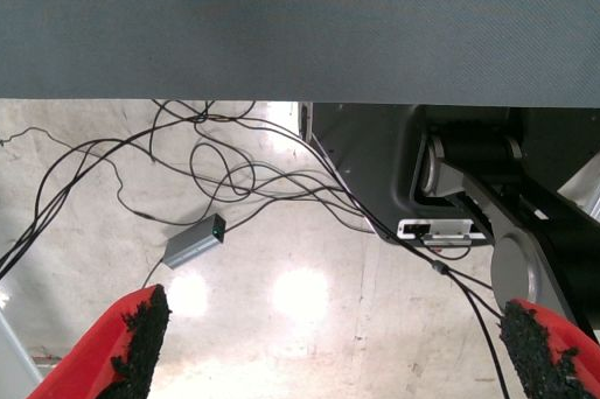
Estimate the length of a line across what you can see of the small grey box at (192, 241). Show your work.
Real size ≈ 23.7 cm
Endpoints: (161, 259), (225, 223)
Apparent size = sqrt((225 - 161)^2 + (259 - 223)^2) = 73 px
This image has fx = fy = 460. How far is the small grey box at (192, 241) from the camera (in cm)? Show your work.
Depth = focal length * real size / apparent size = 460 * 23.7 / 73 = 149.3 cm
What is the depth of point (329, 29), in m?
0.190
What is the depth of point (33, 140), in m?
1.268
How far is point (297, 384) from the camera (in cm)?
212.2
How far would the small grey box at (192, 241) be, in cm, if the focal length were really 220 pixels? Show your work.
Depth = focal length * real size / apparent size = 220 * 23.7 / 73 = 71.4 cm
